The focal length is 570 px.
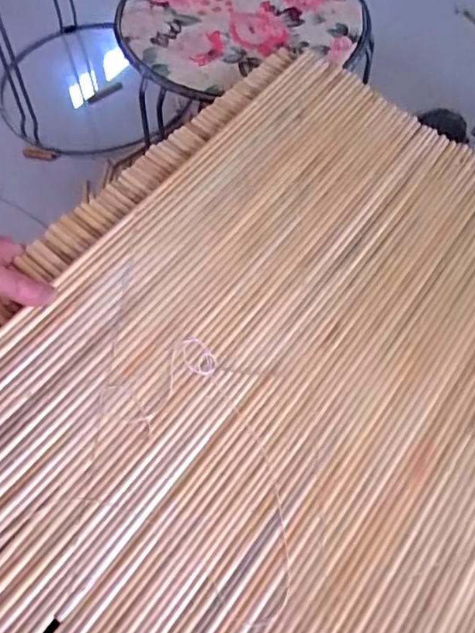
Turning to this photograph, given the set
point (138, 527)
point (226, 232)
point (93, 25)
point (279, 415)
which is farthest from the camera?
point (93, 25)

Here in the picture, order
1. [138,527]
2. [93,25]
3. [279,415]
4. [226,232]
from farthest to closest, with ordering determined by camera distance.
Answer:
[93,25] > [226,232] > [279,415] > [138,527]

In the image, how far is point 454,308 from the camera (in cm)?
49.0

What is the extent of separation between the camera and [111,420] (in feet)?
1.370

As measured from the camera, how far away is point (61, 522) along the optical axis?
38.9cm

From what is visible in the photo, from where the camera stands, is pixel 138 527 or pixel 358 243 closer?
pixel 138 527

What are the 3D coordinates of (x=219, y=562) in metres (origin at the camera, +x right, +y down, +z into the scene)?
(-0.012, 0.162, 0.391)

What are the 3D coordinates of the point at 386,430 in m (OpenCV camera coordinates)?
(0.114, 0.087, 0.441)

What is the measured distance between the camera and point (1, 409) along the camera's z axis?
1.355 feet

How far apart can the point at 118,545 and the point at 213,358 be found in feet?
0.471

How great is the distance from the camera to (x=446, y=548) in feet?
1.354

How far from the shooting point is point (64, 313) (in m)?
0.443

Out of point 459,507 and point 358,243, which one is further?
point 358,243

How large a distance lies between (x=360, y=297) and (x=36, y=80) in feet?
3.647

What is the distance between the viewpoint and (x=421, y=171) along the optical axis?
551mm

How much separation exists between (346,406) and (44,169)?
758mm

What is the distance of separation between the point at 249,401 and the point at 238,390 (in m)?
0.012

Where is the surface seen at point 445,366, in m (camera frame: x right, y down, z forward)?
(0.169, 0.040, 0.468)

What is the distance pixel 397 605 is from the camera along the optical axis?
0.394 m

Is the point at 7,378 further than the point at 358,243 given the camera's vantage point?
No

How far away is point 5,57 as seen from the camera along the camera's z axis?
88.7cm

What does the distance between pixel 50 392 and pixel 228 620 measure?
19.4cm

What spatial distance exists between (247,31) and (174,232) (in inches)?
11.44
